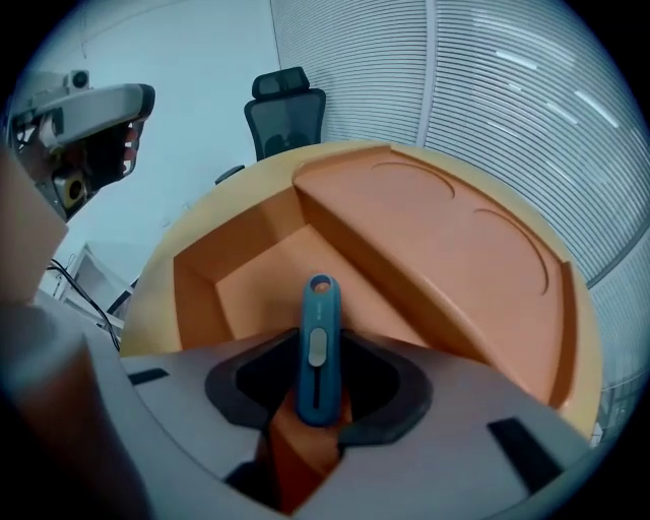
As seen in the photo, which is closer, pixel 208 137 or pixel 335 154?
pixel 335 154

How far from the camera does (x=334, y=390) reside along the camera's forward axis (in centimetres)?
7.6

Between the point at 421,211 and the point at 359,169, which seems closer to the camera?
the point at 421,211

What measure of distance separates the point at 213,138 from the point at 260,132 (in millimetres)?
405

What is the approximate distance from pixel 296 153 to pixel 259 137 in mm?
718

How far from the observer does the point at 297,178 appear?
14.2cm

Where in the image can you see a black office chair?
[286, 113]

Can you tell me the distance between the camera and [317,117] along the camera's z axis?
2.422ft

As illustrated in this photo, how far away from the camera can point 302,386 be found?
0.253 ft

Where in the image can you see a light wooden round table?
(155, 289)

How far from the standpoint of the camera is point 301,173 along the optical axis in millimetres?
138

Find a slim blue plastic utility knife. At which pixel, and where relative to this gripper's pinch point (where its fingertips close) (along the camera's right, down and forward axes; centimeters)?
(317, 359), offset (0.2, 1.1, -2.1)

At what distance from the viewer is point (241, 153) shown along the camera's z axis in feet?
3.46

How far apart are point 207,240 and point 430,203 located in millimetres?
190

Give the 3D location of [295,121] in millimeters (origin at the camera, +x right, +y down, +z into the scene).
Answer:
(-183, -832, 750)

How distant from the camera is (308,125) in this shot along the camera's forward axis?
2.524ft

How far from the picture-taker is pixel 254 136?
2.603 ft

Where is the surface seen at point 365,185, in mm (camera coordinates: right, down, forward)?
(35, -63, 125)

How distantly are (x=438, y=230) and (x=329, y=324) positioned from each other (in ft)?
0.32

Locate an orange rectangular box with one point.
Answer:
[194,296]

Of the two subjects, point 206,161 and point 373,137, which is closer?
point 373,137
